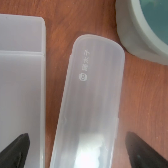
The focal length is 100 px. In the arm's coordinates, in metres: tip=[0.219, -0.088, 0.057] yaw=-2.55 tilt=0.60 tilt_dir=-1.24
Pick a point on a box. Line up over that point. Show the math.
Box: pixel (130, 30)
Where the gripper would land: (73, 122)
Offset right in the image: about 0.056 m
Offset up in the image: about 0.098 m
Image right, in the arm's axes = (cos(yaw), sin(yaw)) = (cos(-2.55), sin(-2.55)) = (-0.830, -0.558)
Image up, in the arm's axes = (-sin(yaw), cos(yaw)) = (0.558, -0.830)
Move = offset right * image right + offset up * image up = 0.056 * (-0.830, -0.558) + 0.098 * (0.558, -0.830) = (0.008, -0.113) m
Goal = tip + move = (0.219, -0.088) + (0.008, -0.113) = (0.227, -0.201) m
Distance to move = sqrt(0.008^2 + (-0.113)^2) = 0.113 m
Lined up before the move (within 0.02 m)? 0.113 >= 0.02, so no
